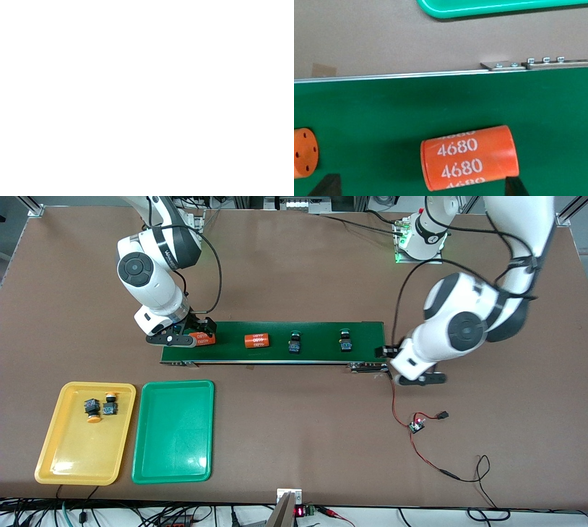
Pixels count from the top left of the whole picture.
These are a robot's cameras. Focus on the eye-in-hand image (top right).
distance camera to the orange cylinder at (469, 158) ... 23.8 cm
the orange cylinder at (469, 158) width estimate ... 4.4 cm
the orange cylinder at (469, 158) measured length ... 8.1 cm
